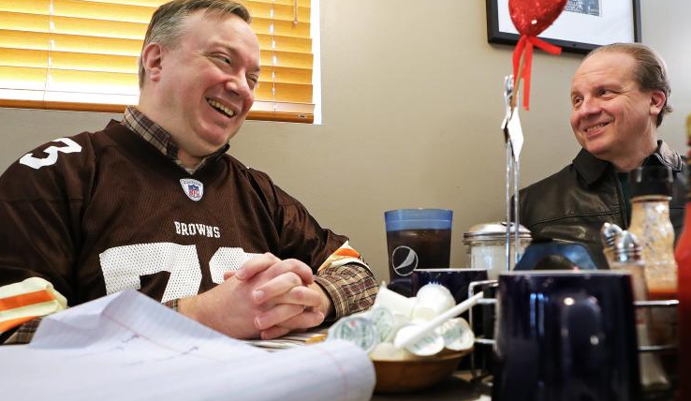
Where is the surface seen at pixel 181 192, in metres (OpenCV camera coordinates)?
(-0.34, -0.02, 1.14)

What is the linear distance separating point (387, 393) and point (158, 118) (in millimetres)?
906

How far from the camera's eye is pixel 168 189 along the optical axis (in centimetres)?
112

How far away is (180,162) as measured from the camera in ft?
3.87

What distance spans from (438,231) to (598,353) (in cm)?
50

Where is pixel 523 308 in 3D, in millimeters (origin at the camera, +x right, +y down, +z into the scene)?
(129, 78, 375)

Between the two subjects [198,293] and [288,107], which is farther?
[288,107]

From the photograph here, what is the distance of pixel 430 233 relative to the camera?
83 cm

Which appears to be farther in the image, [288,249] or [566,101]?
[566,101]

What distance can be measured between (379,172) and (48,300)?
0.99 m

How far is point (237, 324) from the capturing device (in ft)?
2.53

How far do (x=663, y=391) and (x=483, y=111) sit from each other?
4.48ft

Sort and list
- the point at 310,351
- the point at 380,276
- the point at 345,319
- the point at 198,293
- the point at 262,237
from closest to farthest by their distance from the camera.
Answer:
the point at 310,351 → the point at 345,319 → the point at 198,293 → the point at 262,237 → the point at 380,276

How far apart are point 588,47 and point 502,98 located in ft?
1.29

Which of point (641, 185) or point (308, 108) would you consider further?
point (308, 108)

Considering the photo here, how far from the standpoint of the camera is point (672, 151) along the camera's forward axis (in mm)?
1678

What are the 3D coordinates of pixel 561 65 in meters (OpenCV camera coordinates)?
(0.77, -0.48, 1.85)

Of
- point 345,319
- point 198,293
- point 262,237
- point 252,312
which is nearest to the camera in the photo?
point 345,319

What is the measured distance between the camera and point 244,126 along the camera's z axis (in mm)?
1511

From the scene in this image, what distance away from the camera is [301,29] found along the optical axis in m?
1.61

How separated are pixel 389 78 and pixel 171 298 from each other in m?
0.97

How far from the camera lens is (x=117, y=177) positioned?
3.56 ft

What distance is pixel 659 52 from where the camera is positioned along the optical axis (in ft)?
6.30
